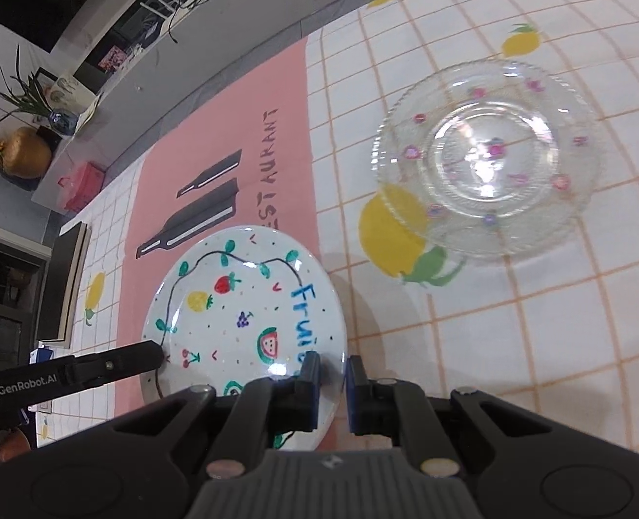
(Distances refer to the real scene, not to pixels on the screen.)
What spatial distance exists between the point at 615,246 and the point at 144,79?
174.0 cm

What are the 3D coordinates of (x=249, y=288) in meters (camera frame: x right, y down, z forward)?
(-0.037, 0.015, 0.192)

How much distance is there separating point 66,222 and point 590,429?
278.4 centimetres

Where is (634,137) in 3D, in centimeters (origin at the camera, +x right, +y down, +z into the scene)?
(20.0, -8.2, 15.8)

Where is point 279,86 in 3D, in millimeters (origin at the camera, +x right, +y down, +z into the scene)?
(-45, -191, 369)

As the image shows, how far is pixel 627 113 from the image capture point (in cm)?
16.4

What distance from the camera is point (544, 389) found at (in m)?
0.15

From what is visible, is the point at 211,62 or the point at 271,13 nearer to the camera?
the point at 271,13

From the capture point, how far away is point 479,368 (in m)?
0.18

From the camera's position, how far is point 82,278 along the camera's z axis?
51.8 cm

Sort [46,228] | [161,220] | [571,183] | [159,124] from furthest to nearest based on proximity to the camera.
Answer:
[46,228], [159,124], [161,220], [571,183]

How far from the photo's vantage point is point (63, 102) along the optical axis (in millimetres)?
1531

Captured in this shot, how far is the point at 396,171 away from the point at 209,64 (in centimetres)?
146.3

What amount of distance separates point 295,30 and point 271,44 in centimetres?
11.0

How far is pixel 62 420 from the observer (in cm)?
44.8

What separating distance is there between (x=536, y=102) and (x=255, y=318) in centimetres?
22.5

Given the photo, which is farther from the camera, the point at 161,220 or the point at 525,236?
the point at 161,220

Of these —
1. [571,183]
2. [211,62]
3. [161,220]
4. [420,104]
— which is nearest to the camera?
[571,183]

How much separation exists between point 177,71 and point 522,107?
1.56 m

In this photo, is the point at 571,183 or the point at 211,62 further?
the point at 211,62

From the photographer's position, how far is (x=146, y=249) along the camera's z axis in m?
0.41

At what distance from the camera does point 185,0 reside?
3.919 feet

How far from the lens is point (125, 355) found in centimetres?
19.1
